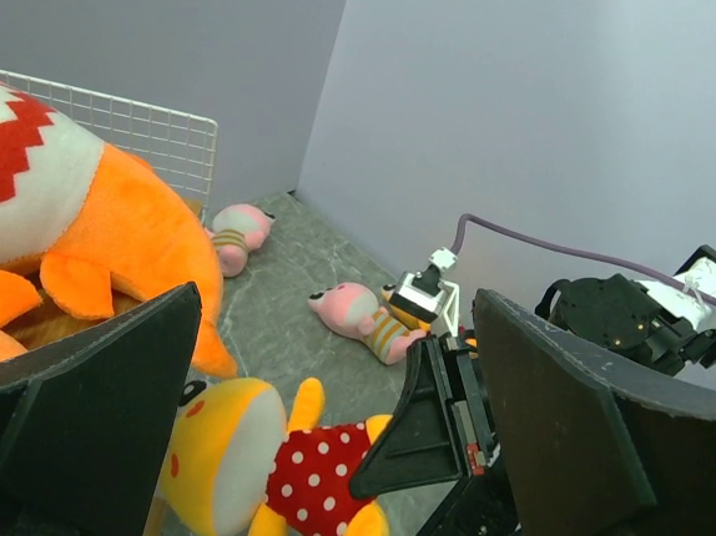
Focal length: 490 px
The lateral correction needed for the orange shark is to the left.
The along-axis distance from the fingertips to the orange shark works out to 0.081 meters.
